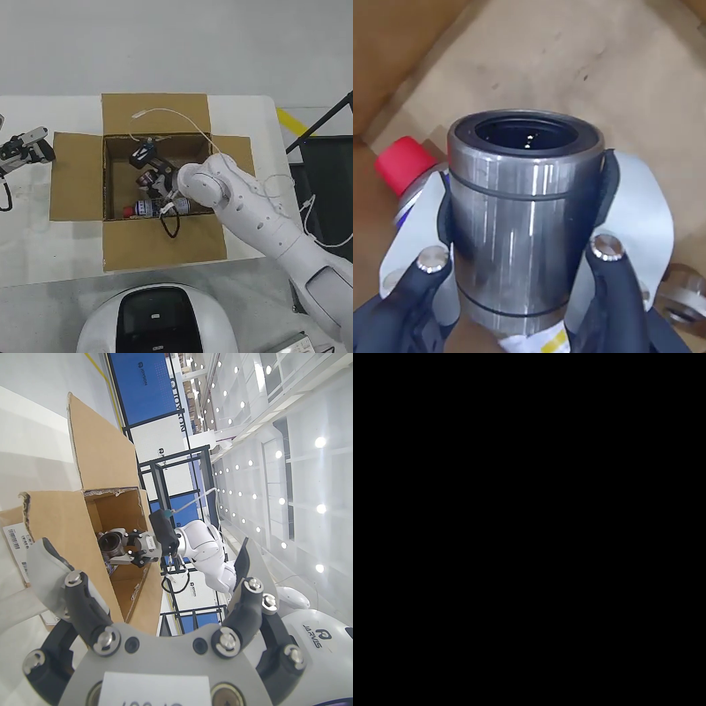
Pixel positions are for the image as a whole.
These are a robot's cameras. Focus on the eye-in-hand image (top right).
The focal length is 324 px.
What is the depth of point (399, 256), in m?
0.092
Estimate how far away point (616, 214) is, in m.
0.091
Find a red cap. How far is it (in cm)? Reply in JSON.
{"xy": [403, 166], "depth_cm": 19.6}
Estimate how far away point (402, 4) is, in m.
0.163
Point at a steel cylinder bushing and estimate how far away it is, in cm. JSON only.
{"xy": [519, 210], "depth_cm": 9.3}
